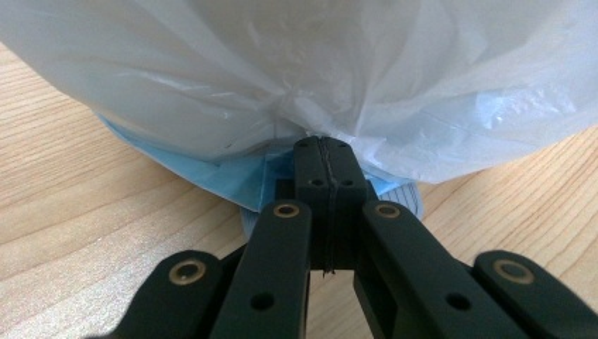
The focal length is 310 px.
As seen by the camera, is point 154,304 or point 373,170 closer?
point 154,304

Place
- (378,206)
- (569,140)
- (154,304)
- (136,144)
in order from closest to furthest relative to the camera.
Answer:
(154,304), (378,206), (136,144), (569,140)

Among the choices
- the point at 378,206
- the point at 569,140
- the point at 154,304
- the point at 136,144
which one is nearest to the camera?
the point at 154,304

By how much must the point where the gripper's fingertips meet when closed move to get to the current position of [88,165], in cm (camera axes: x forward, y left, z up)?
(0.6, 9.2, 0.8)

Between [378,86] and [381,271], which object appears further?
[378,86]

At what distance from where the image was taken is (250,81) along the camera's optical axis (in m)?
0.081

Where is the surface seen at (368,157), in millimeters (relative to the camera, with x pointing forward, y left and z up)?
(110, -26, 4)

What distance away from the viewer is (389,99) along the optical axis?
99 millimetres

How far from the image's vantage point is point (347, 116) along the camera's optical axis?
9.7cm

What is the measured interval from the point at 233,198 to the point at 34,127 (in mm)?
93

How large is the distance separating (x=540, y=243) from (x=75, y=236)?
179 millimetres

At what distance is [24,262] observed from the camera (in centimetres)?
9.9

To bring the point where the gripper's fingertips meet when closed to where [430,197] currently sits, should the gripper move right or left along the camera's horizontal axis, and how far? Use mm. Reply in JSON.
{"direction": "right", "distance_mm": 46}

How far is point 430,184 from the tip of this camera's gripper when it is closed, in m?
0.051

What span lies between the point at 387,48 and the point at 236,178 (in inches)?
2.41

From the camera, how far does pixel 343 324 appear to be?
10.1 centimetres

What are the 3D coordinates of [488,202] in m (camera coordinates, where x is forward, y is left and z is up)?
(0.132, -0.083, -0.015)

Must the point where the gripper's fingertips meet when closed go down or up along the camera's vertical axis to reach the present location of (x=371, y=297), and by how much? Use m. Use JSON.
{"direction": "down", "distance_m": 0.024}

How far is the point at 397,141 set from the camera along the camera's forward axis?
106 millimetres

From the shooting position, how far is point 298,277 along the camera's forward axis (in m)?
0.054

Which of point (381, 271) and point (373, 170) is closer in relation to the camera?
point (381, 271)

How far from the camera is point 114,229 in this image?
0.353ft

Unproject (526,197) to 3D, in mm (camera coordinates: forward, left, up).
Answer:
(136, -103, -13)

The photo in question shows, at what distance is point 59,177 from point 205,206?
5.6 cm

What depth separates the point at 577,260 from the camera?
0.124m

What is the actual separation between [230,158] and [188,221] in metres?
0.029

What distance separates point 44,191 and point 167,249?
0.168 ft
